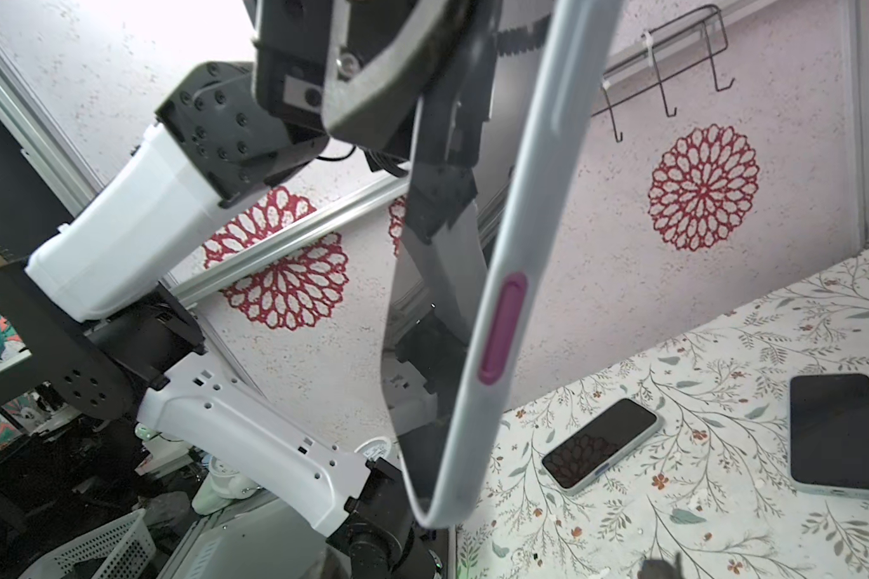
If a person carried the phone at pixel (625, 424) to the pale blue silicone case at pixel (498, 345), would they be moving it farther from the camera or closer to the camera?
Answer: closer
If we moved the phone instead of the camera, which way sideways would it need to go to be horizontally centred in the photo?
Answer: left
